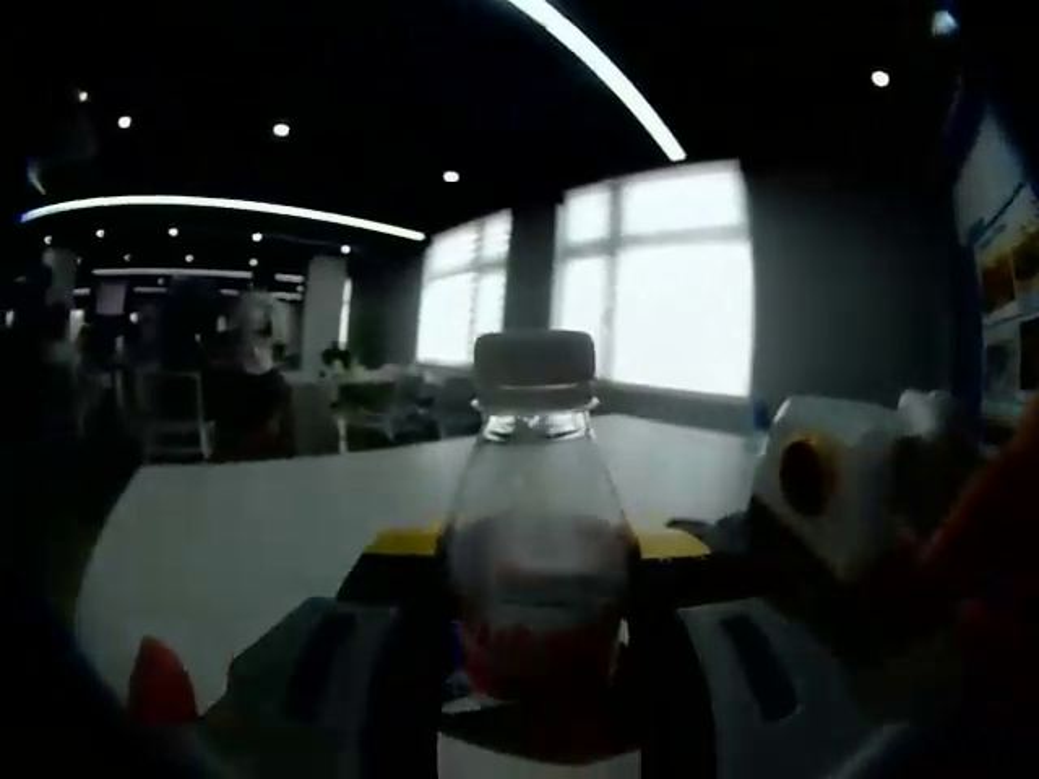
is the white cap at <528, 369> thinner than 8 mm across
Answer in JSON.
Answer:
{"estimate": false}
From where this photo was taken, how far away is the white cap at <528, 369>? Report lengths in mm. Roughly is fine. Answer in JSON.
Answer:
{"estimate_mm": 79}
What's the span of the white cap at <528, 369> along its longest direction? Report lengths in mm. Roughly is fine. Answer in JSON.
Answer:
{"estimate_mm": 28}
